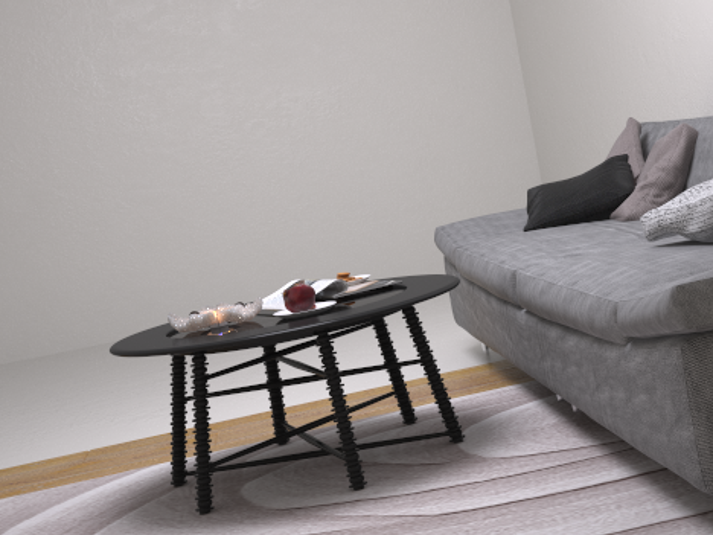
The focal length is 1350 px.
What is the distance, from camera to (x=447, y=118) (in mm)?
8546

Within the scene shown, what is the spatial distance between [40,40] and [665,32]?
4206 millimetres

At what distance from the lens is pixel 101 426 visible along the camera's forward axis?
536 centimetres

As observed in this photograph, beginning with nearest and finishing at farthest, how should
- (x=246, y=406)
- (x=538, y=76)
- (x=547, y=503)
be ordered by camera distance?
(x=547, y=503) < (x=246, y=406) < (x=538, y=76)

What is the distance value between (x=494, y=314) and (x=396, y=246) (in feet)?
14.1

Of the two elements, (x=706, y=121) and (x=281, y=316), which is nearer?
(x=281, y=316)

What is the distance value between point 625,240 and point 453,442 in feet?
2.64

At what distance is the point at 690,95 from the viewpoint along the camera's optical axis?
17.8 feet

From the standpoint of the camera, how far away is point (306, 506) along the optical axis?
3.35 metres

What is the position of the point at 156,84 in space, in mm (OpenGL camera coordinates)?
(-1206, 1116, -8396)

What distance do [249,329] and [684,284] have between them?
147 cm

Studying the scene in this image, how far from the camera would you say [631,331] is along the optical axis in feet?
8.57

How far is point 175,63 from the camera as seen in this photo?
27.5 ft

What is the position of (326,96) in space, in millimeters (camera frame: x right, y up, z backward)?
(-185, 1065, -8478)

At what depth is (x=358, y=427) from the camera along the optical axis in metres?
4.18

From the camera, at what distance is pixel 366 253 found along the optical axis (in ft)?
28.1

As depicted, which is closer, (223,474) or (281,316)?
(281,316)

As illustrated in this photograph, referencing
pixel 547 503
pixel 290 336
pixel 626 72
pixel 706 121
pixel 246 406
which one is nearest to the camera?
pixel 547 503

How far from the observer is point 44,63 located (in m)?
8.34

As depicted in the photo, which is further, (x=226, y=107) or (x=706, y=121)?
(x=226, y=107)

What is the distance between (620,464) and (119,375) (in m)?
4.06

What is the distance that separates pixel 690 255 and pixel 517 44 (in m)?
5.72

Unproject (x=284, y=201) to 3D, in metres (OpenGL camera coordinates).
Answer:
(-0.44, 0.41, -8.50)
